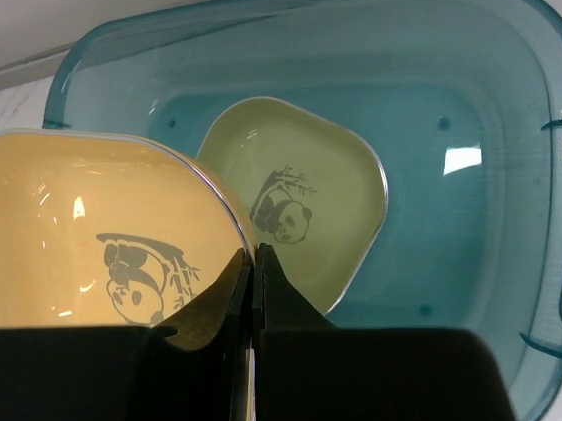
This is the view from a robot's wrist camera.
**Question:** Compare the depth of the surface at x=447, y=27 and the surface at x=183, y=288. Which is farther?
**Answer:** The surface at x=447, y=27.

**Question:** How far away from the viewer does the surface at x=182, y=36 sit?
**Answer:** Close to 32.1 centimetres.

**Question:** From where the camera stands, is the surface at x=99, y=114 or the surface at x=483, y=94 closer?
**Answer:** The surface at x=483, y=94 sits closer.

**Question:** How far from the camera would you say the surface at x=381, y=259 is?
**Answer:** Around 28.3 centimetres.

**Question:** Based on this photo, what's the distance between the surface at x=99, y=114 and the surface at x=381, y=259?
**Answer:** My estimate is 26.6 centimetres.

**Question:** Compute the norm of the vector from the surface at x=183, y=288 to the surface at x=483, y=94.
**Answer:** Looks like 22.0 centimetres.

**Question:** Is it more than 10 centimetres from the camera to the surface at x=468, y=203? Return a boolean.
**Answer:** true

